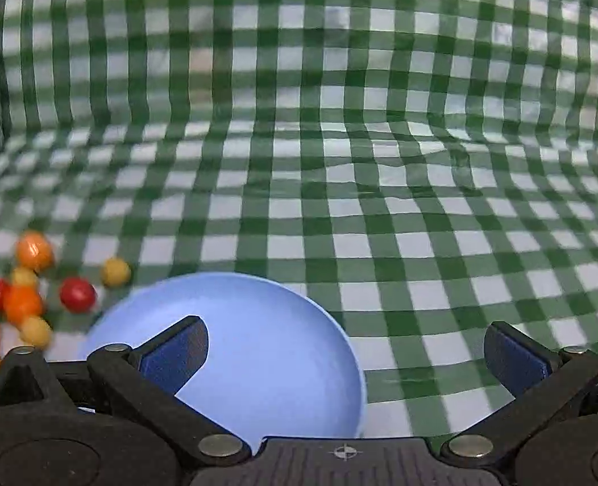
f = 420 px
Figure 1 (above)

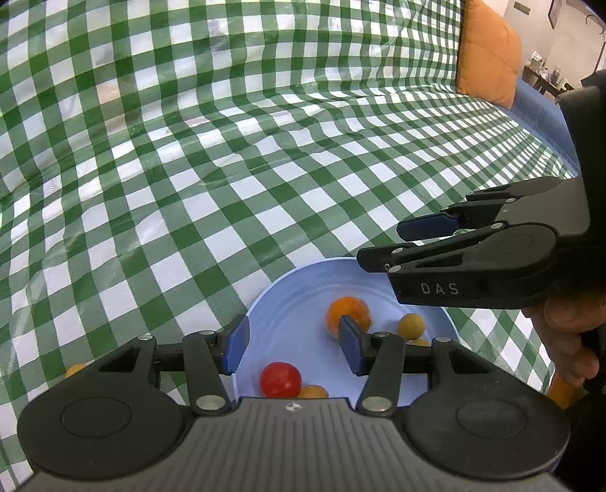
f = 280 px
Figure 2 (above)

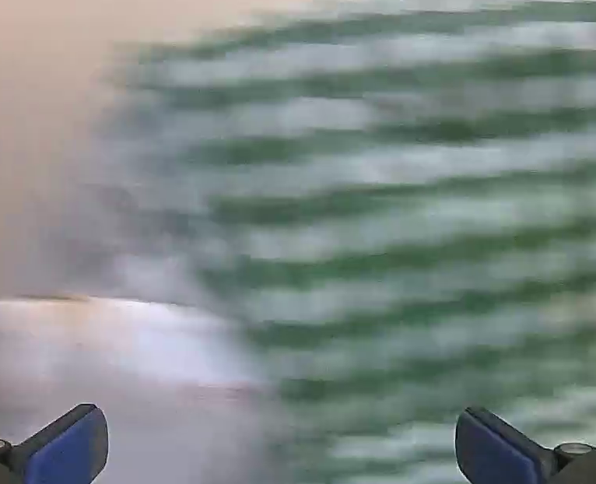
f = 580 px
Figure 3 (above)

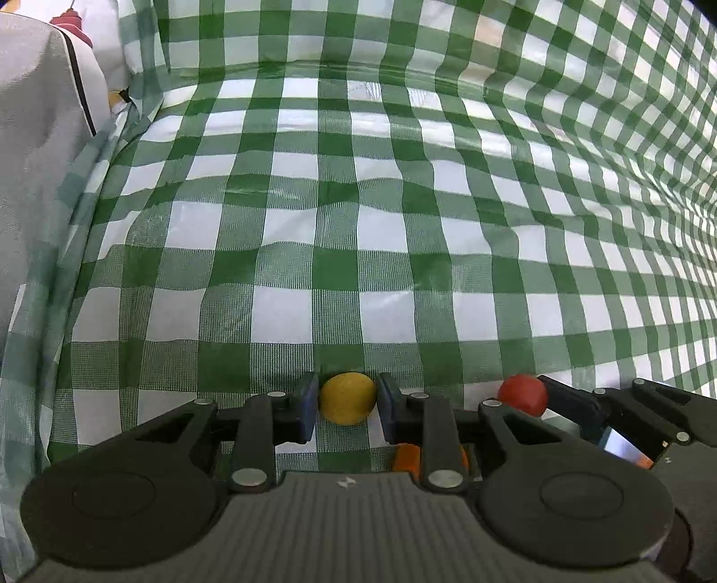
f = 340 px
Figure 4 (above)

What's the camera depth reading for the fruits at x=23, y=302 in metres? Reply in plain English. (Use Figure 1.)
0.303 m.

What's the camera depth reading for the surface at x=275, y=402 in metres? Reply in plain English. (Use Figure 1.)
About 0.270 m.

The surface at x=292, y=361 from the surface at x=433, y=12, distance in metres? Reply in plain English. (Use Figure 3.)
About 0.372 m.

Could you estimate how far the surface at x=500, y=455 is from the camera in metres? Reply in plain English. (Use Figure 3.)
0.106 m from the camera.

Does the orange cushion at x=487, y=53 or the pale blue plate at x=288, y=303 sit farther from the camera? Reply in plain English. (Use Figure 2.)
The orange cushion is further.

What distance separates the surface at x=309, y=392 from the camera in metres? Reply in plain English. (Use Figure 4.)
Around 0.121 m.

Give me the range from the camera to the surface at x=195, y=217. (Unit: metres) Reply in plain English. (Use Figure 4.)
It's about 0.190 m away.

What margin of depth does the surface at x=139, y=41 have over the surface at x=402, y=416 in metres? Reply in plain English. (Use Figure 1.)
Roughly 0.249 m.

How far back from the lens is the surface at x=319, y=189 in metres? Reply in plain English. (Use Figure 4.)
The depth is 0.218 m.

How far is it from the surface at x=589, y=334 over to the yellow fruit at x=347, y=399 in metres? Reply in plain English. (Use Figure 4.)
0.204 m or so.

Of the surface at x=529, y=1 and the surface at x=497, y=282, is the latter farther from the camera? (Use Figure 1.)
No

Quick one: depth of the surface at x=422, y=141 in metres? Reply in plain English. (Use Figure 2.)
About 0.470 m.

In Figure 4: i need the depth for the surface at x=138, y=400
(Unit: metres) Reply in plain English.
0.143 m.

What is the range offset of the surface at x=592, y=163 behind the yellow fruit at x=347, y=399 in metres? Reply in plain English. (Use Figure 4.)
My estimate is 0.159 m.

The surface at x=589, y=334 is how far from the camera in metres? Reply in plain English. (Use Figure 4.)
0.213 m or so.

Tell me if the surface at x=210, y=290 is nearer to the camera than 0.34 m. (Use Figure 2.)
Yes

